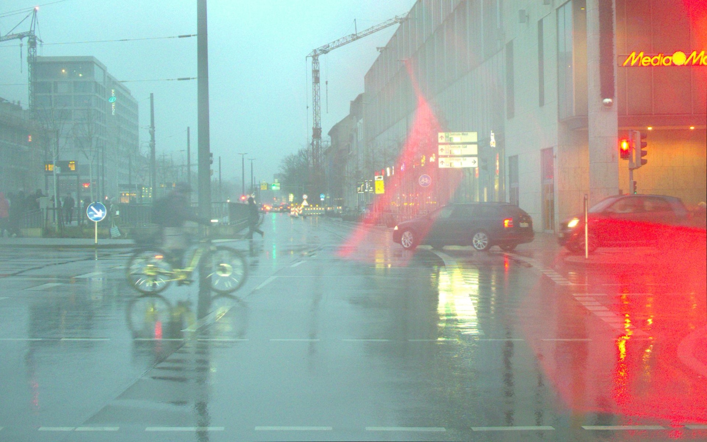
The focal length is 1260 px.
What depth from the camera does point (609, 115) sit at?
148 ft

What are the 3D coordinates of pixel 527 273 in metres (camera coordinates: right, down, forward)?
(7.88, 2.54, 56.50)

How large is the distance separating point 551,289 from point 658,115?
10.9 metres

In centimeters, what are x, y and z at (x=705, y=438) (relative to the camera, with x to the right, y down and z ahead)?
(226, 141, 803)

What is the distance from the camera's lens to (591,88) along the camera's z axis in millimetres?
48395

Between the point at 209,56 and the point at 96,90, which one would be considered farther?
the point at 209,56

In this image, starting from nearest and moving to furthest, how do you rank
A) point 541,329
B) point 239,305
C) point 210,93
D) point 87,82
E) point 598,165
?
point 239,305, point 87,82, point 210,93, point 598,165, point 541,329

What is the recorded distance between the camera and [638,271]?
2421 centimetres

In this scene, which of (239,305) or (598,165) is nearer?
(239,305)

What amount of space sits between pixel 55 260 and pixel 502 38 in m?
25.1

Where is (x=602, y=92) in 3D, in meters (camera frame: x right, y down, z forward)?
(9.06, -4.46, 45.51)

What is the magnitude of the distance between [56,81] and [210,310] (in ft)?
72.2

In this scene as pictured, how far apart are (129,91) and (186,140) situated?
2297mm

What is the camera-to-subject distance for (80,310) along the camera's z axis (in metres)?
39.1

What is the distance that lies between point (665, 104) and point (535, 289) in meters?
11.8

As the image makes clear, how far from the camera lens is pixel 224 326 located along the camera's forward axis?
18853mm

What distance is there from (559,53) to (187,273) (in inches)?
1433

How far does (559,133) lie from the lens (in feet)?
173

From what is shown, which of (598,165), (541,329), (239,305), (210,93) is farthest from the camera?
(541,329)

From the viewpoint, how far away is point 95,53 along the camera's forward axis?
3895 cm

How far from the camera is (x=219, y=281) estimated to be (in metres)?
18.8

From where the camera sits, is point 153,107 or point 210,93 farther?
point 210,93

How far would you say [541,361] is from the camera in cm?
5603
